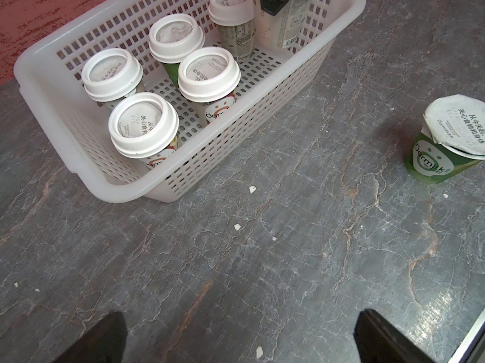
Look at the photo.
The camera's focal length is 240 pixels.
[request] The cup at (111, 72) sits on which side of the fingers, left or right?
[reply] For the cup at (111, 72), it's left.
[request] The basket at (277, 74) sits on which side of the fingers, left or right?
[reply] For the basket at (277, 74), it's right.
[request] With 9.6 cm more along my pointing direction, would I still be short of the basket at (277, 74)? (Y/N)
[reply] Y.
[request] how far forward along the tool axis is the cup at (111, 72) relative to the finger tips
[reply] 25.9 cm.
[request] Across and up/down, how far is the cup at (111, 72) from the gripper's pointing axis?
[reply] The gripper should go 15.8 cm to the left and 7.3 cm up.
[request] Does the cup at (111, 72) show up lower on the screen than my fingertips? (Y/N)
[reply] N.
